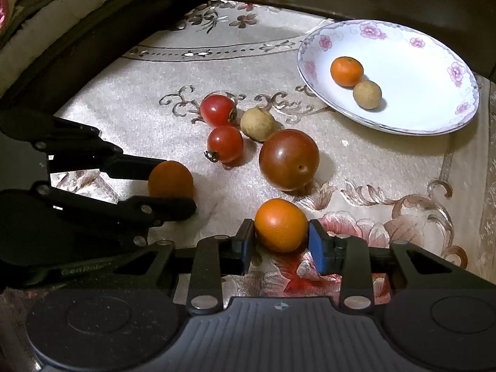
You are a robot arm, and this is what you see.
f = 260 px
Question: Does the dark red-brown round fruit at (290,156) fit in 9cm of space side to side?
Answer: yes

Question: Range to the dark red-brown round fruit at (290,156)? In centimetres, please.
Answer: 16.2cm

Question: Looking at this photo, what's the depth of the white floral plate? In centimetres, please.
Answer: 22.9cm

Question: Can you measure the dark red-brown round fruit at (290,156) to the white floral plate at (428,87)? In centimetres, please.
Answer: 17.5cm

